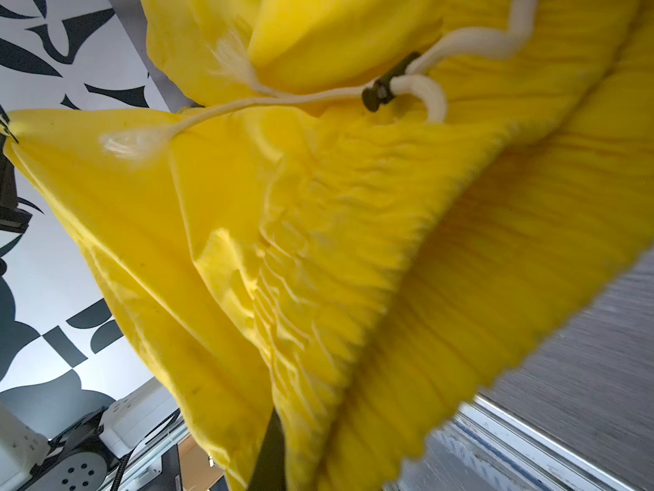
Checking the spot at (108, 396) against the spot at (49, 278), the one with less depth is the spot at (49, 278).
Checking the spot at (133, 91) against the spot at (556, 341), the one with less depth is the spot at (556, 341).
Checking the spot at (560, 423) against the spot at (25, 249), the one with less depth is the spot at (560, 423).
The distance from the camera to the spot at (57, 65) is 54 centimetres.
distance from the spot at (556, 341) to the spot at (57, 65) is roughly 87 centimetres
